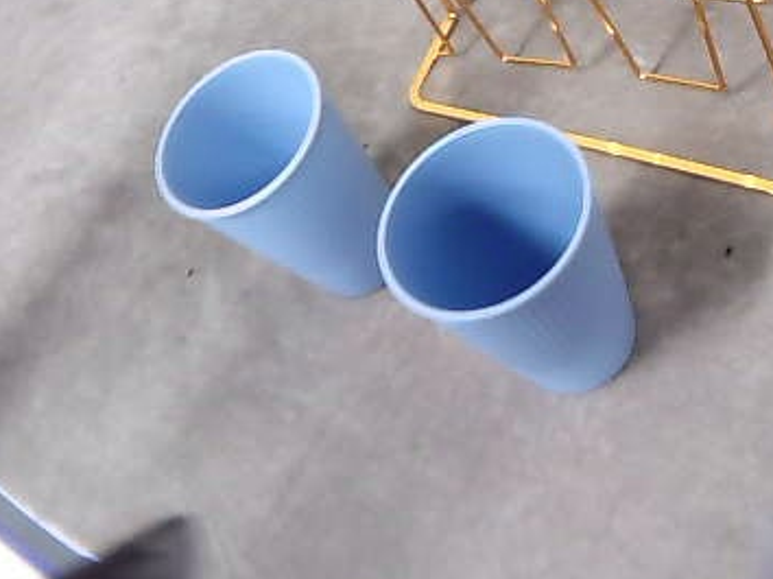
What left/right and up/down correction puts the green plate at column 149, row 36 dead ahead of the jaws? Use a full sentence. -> The camera can't see the green plate from here.
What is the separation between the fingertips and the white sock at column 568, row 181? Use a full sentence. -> The camera can't see the white sock from here.
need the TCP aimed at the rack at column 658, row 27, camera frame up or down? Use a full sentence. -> In this camera frame, the fingers aim at the rack at column 658, row 27 once they move up.
